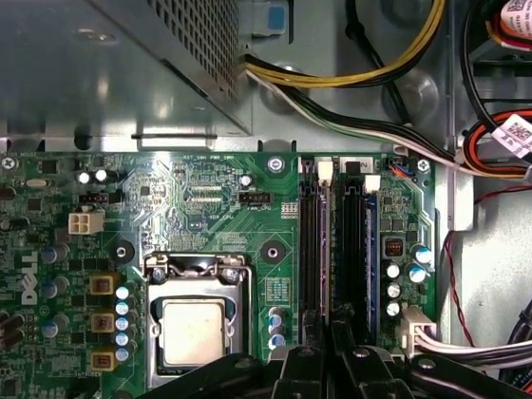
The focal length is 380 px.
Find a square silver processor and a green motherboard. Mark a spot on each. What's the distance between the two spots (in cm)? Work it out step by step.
Square silver processor: pixel (193, 324), depth ≈ 17.9 cm
Green motherboard: pixel (138, 251), depth ≈ 18.5 cm
Gap across the image ≈ 4.5 cm
Depth gap = 18.5 − 17.9 = 0.6 cm
Total distance = √(gap across the image² + depth gap²) = √(4.5² + 0.6²) = 4.5 cm
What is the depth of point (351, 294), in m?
0.171
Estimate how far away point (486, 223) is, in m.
0.201
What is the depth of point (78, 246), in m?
0.185
